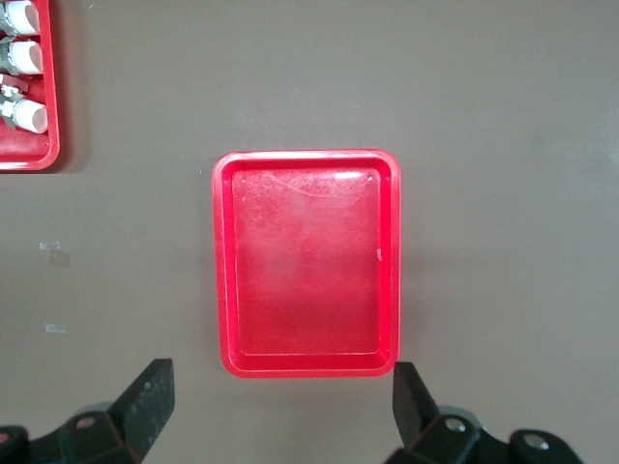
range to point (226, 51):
53.7 cm
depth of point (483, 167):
54.8 cm
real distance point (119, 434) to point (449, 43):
59.2 cm
